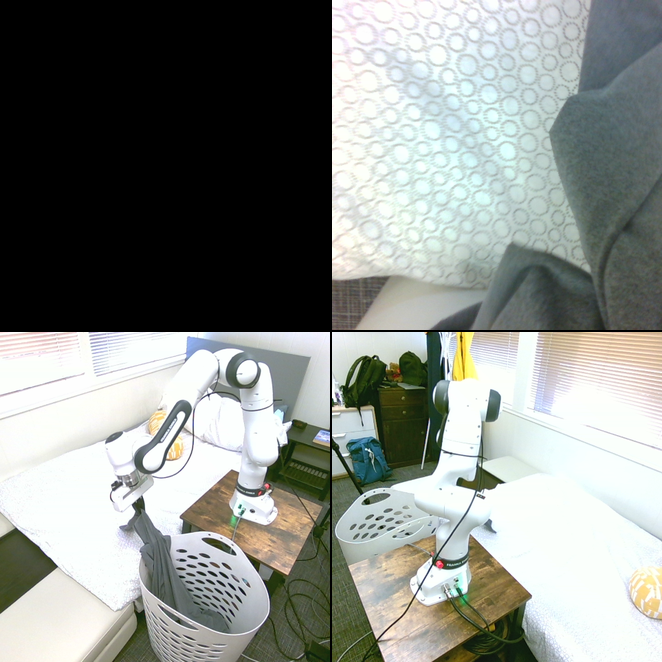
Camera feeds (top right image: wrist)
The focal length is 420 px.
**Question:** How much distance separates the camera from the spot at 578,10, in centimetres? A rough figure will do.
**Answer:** It's about 28 centimetres away.

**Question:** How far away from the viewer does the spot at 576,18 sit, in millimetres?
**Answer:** Around 283 millimetres.

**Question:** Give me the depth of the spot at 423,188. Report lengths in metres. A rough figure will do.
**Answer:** Somewhere near 0.31 metres.

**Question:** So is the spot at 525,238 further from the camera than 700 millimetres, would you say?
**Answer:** no

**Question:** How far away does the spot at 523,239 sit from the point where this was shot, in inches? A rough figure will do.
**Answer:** Maybe 12 inches.

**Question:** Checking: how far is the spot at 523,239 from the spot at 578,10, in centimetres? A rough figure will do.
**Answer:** The distance is about 17 centimetres.

